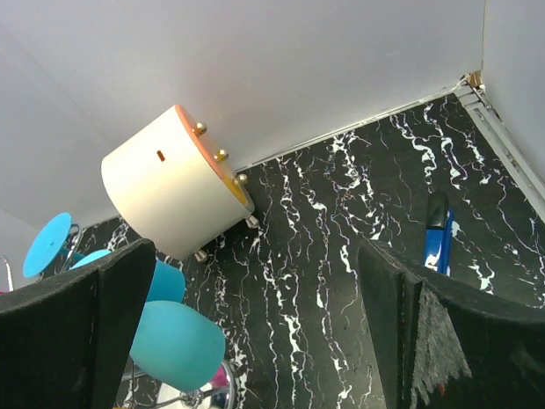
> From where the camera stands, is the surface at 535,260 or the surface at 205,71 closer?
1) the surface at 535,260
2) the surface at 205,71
1)
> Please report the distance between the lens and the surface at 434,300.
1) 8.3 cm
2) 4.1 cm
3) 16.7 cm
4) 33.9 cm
1)
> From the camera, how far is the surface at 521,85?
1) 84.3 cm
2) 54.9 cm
2)
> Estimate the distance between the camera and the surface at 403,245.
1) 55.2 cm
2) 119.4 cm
1)
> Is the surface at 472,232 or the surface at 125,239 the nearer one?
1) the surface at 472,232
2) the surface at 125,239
1)
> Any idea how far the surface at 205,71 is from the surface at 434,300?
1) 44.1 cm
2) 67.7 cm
2)
